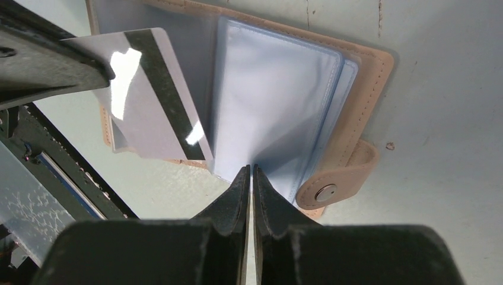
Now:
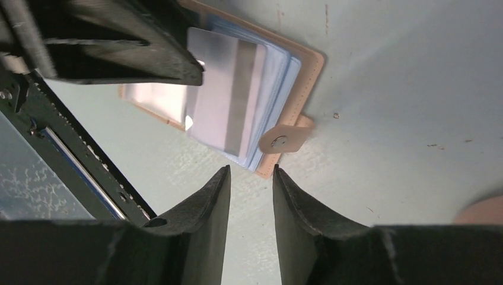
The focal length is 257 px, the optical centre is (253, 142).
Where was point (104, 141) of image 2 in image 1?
[102, 168]
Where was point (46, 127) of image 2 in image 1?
[42, 153]
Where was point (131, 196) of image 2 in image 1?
hidden
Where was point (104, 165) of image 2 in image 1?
[105, 193]
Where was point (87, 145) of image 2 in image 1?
[85, 171]
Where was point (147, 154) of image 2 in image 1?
[150, 184]
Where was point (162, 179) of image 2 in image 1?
[169, 211]
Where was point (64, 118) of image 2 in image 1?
[59, 143]
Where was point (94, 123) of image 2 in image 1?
[89, 149]
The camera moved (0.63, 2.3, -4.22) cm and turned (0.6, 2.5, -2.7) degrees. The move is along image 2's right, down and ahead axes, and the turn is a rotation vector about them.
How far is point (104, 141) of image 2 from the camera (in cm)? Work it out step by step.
Same point in image 1: (102, 168)
Lens distortion: small
Corrected for the turn = (102, 168) rotated by (-0.6, -2.5, 2.7) degrees = (85, 164)
Parallax in y = 164 − 141 = 23 px
Pixels from centre = 164 − 142 = 22 px
Depth = (focal length × move down − pixels from centre × move ahead) ÷ parallax = (257 × 2.3 − 22 × (-4.22)) ÷ 23 = (591.1 − (-92.84)) ÷ 23 = 683.94 ÷ 23 = 29.7 cm
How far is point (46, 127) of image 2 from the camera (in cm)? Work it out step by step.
Same point in image 1: (42, 153)
Lens distortion: small
Corrected for the turn = (42, 153) rotated by (-0.6, -2.5, 2.7) degrees = (22, 146)
Parallax in x = 22 − 46 = -24 px
Pixels from centre = 22 − 253 = -231 px
Depth = (focal length × move right − pixels from centre × move ahead) ÷ parallax = (257 × 0.63 − (-231) × (-4.22)) ÷ (-24) = (161.91 − 974.82) ÷ (-24) = -812.91 ÷ (-24) = 33.9 cm
